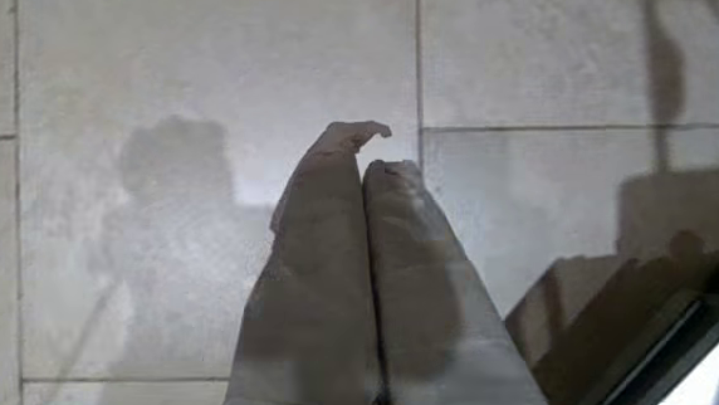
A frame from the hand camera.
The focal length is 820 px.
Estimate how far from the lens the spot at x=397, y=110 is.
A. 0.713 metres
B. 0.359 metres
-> A.
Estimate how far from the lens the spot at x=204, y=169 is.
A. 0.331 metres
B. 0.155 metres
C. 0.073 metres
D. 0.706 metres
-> D.
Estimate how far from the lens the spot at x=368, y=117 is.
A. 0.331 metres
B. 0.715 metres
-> B.
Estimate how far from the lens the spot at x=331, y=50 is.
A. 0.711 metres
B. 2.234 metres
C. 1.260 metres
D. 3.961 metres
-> A.
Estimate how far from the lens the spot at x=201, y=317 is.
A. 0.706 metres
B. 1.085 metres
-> A.
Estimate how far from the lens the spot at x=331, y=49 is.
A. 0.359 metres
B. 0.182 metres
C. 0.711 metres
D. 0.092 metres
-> C.
